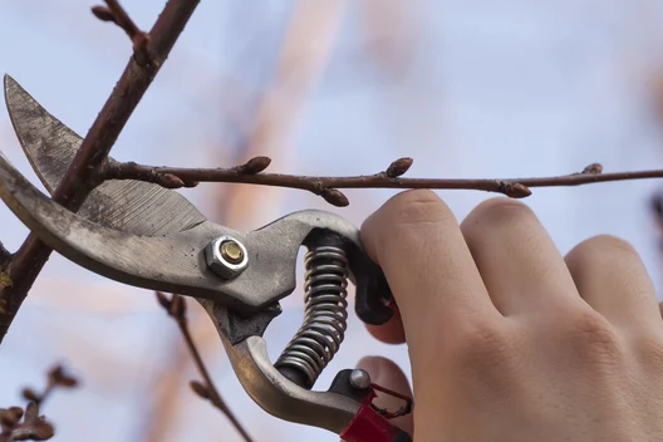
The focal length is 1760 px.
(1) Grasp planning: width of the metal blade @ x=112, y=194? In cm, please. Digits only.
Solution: 2.4
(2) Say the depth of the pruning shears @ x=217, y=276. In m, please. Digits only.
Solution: 0.439
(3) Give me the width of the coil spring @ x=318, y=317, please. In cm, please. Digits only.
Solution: 1.1
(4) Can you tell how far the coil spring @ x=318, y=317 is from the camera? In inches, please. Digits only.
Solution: 17.5
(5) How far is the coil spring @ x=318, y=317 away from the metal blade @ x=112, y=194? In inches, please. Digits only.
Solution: 2.4
